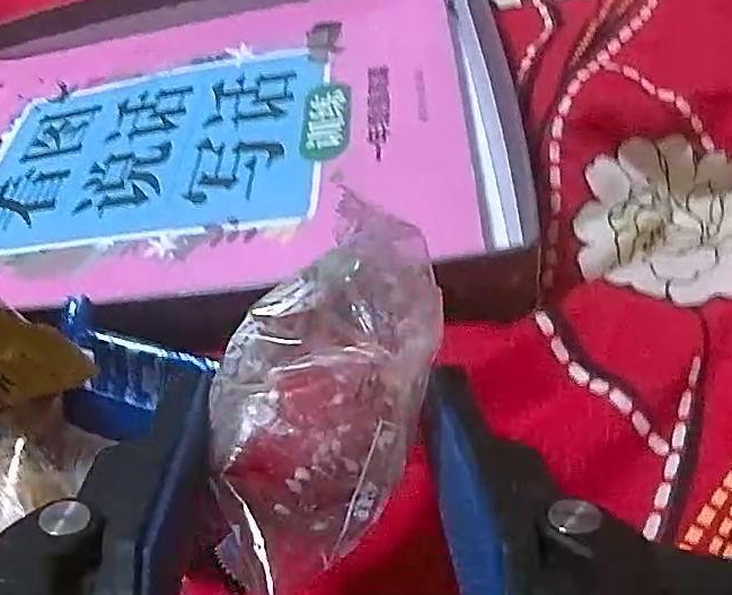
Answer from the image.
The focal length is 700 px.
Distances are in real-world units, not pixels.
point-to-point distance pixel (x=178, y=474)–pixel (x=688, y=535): 12.1 cm
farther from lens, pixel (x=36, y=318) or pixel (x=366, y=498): pixel (x=36, y=318)
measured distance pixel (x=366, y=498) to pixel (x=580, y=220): 15.0 cm
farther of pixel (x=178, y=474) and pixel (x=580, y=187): pixel (x=580, y=187)
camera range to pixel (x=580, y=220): 22.5 cm
